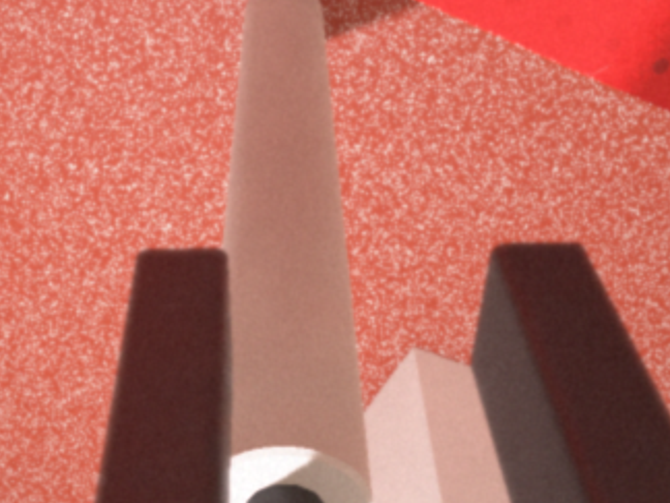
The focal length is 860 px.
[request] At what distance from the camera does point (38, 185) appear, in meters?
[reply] 1.107 metres.
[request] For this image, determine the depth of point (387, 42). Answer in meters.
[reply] 1.021 metres.
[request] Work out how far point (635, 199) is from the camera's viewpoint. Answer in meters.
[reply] 1.170 metres.
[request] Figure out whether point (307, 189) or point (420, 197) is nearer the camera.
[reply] Point (307, 189).
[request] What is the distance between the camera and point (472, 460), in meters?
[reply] 1.166 metres.
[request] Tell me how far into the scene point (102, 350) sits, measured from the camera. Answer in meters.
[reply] 1.285 metres.
